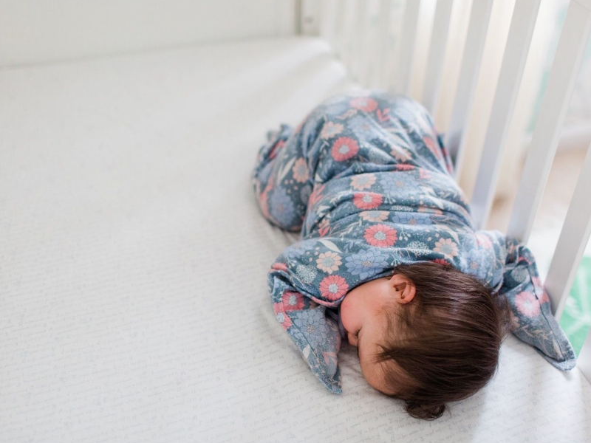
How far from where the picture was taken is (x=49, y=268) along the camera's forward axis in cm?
107

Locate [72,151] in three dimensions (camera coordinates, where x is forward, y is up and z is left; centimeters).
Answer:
(133, 16, 50)

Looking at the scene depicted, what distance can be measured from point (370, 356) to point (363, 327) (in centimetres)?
5

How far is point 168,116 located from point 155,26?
0.34 m

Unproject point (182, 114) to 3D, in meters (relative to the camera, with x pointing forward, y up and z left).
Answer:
(1.46, 0.26, 0.28)

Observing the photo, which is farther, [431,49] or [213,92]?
[213,92]

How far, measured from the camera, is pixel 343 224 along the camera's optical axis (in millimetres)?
1014

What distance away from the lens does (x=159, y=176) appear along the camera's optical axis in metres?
1.29

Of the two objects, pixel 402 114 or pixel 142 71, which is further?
pixel 142 71

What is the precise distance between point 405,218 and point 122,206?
572 millimetres

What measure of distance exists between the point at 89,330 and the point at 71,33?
3.05 ft

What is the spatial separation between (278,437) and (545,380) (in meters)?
0.42

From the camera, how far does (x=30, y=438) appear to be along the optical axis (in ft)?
2.66

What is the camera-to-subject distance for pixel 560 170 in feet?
6.59

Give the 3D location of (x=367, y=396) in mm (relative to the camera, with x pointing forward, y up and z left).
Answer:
(885, -259, -106)

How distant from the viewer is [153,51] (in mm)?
1661

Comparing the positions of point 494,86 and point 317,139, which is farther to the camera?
point 494,86

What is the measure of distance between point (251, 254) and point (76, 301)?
0.32 metres

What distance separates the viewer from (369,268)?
0.93 metres

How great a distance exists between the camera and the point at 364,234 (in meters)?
0.98

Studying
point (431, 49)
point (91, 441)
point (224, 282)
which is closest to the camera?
point (91, 441)

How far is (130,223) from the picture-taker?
117cm

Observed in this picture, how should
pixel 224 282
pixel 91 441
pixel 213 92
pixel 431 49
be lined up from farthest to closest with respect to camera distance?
1. pixel 213 92
2. pixel 431 49
3. pixel 224 282
4. pixel 91 441
